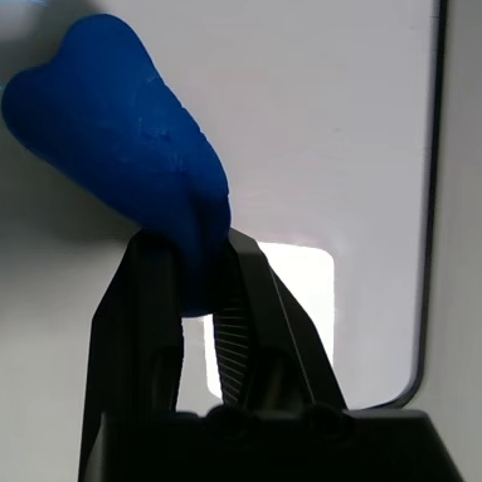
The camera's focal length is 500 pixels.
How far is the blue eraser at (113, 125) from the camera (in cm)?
12.0
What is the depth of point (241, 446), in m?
0.061
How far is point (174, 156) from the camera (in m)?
0.119
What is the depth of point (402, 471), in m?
0.061
